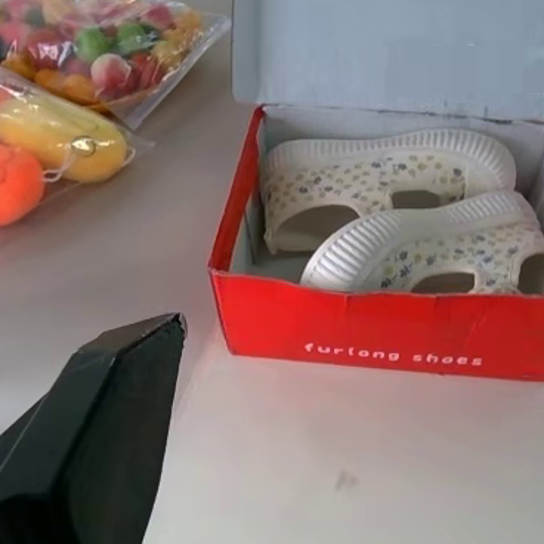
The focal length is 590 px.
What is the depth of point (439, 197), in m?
0.354
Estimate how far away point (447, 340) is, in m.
0.307
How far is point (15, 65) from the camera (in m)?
0.437
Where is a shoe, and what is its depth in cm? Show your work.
Location: (320, 184)
Edge pixels: (263, 198), (515, 179)
Size in pixels = √((515 - 263)² + (198 - 179)²) = 253 px
Actual size ≈ 15.5 cm
Depth = focal length · actual size / size in pixels = 590 · 15.5 / 253 = 36.1 cm
